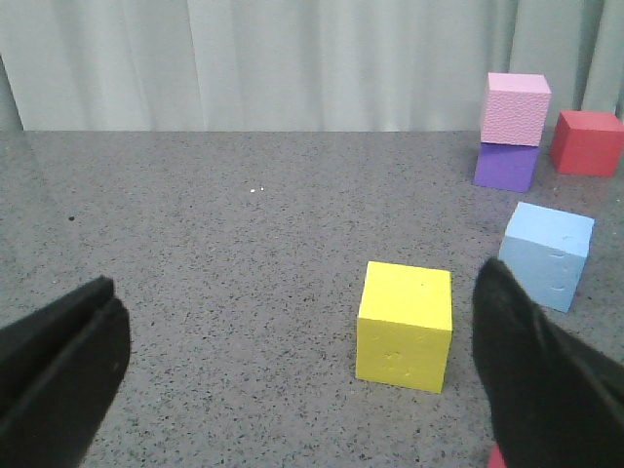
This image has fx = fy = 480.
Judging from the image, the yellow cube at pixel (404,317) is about 8.3 cm long.
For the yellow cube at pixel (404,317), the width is 5.8 cm.
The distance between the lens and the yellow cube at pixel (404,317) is 31.1 cm.
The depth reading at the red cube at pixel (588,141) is 56.2 cm.
